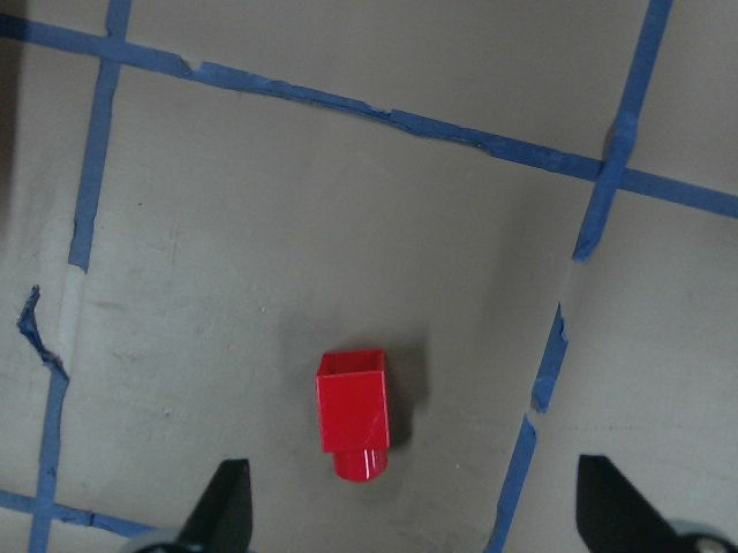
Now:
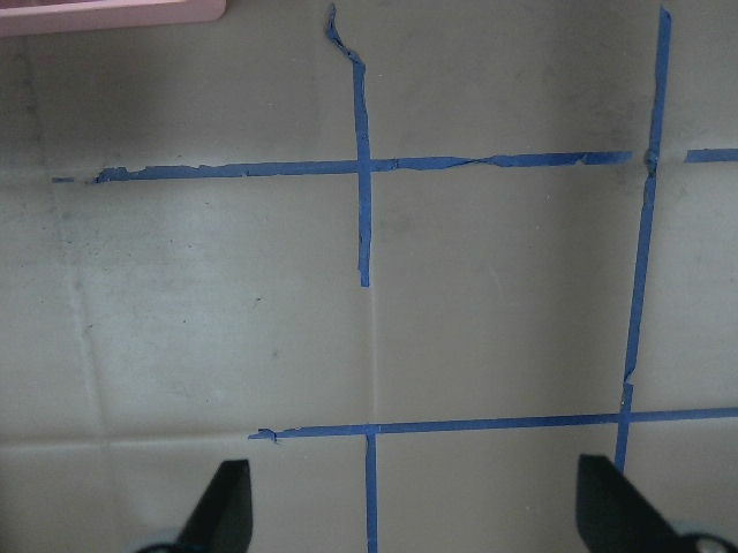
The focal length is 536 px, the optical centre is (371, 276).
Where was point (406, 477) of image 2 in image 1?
out of view
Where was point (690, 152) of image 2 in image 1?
out of view
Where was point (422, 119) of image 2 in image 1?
[140, 471]
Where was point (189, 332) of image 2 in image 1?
out of view
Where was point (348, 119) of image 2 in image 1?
[33, 441]
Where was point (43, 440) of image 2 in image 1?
out of view
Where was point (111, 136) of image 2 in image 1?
out of view
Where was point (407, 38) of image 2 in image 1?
[138, 361]
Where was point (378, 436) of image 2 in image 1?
out of view
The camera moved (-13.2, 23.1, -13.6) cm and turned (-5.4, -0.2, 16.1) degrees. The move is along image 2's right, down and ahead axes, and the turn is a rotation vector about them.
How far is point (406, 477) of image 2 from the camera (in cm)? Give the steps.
Same point in image 1: out of view, so can't triangulate
Depth by eye ≈ 51.4 cm
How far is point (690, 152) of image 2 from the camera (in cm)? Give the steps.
Same point in image 1: out of view, so can't triangulate
Depth by eye ≈ 44.2 cm
